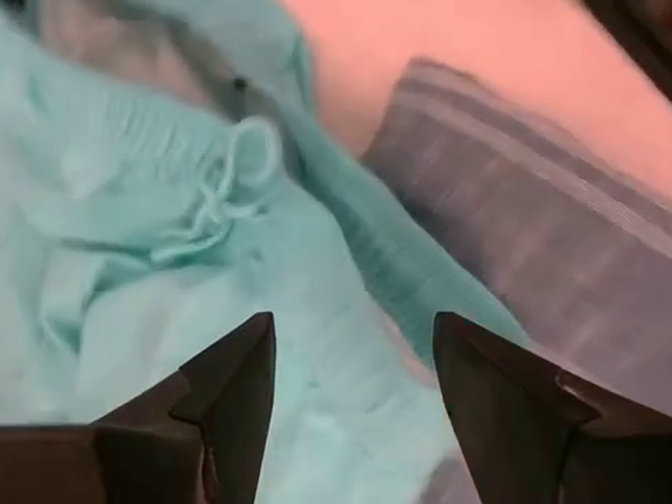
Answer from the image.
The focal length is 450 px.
What depth would a depth sensor at the camera report for the spot at (483, 185)? Measure in m.
Answer: approximately 0.214 metres
whether the spot at (101, 35) is farther from the viewer than the spot at (667, 287)
Yes or no?
Answer: yes
So how far away from us is the spot at (633, 319) in this picture? Measure in m.
Answer: approximately 0.202 metres
how far away is the spot at (101, 35) from the spot at (669, 261)
Measure in m.
Answer: approximately 0.345 metres
Quick one: the spot at (590, 97) or the spot at (669, 261), which is farther out from the camera?
Answer: the spot at (590, 97)
Please compute the straight-line distance between the spot at (483, 185) and the spot at (667, 287). Measure in m.
Answer: approximately 0.087 metres
Where along the depth axis is the spot at (487, 163), counting from the camera? Measure in m.
Answer: approximately 0.212 metres
What is the true 3D distance from the spot at (487, 163) to the spot at (633, 319)? Measure in m.
Answer: approximately 0.093 metres
